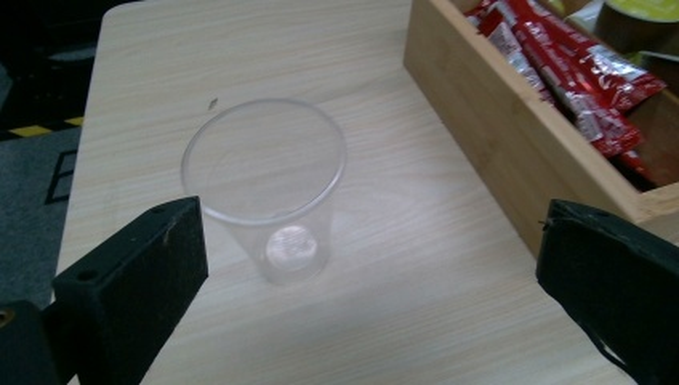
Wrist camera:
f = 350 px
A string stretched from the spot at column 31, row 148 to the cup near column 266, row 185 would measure 1365 mm.
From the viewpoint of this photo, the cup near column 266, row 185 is 192 mm away.
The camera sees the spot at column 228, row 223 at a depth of 138 mm.
